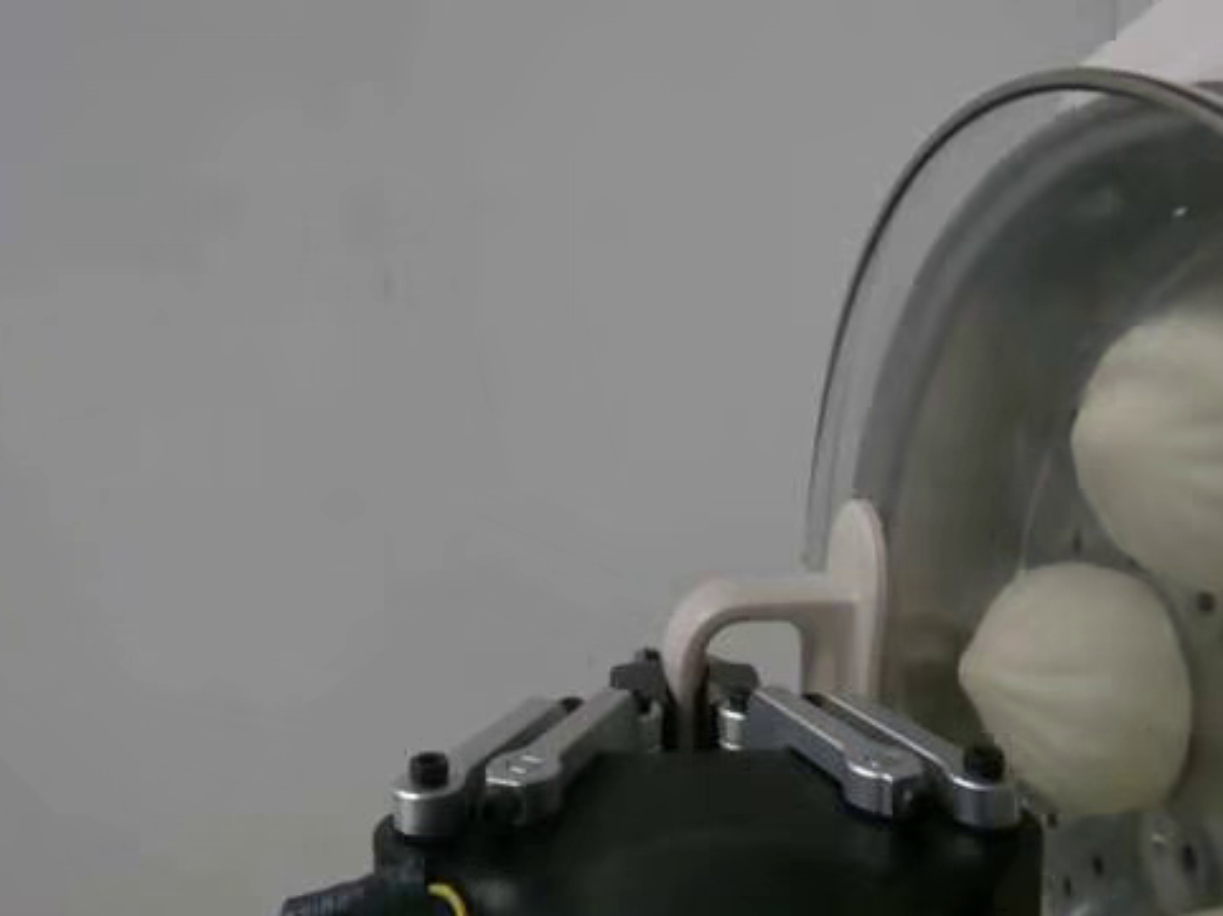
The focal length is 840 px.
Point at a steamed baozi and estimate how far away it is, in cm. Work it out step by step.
Pixel: (1076, 688)
Endpoints: (992, 736), (1178, 643)
Size in the image = sqrt((1178 - 992)**2 + (736 - 643)**2) = 208 px
Real size ~ 6.1 cm
Depth = focal length * real size / size in the image = 840 * 6.1 / 208 = 24.6 cm
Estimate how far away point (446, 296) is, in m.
0.50
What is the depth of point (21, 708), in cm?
50.3
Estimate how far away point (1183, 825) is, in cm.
23.8
